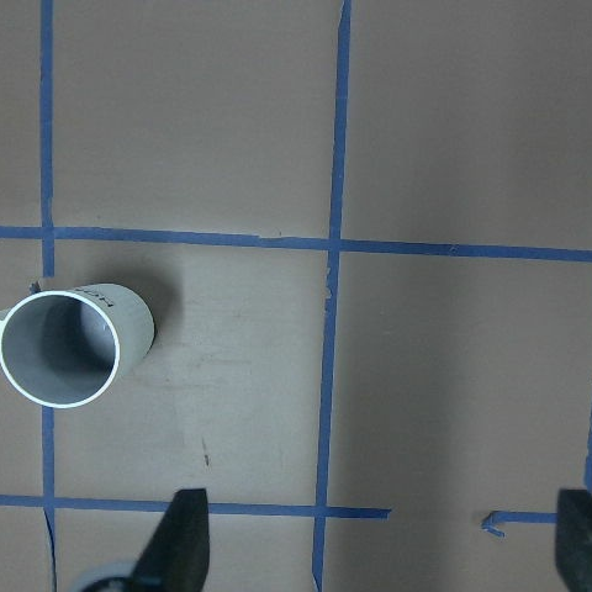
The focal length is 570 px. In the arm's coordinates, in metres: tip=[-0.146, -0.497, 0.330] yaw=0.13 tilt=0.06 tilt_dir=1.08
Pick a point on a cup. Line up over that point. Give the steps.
Cup: at (65, 342)
Spot straight below the gripper: (338, 339)
Offset right in the image ≈ -0.230 m
Offset up in the image ≈ 0.005 m
Image right, in the arm's axes = (cos(yaw), sin(yaw)) = (cos(0.13), sin(0.13)) = (0.992, 0.130)
Image up, in the arm's axes = (-sin(yaw), cos(yaw)) = (-0.130, 0.992)
Move = offset right * image right + offset up * image up = -0.230 * (0.992, 0.130) + 0.005 * (-0.130, 0.992) = (-0.229, -0.025) m
New position = tip + move = (-0.146, -0.497) + (-0.229, -0.025) = (-0.375, -0.522) m
Length of the move = sqrt((-0.229)^2 + (-0.025)^2) = 0.230 m
Lined up before moving (within 0.02 m)? 0.230 >= 0.02, so no
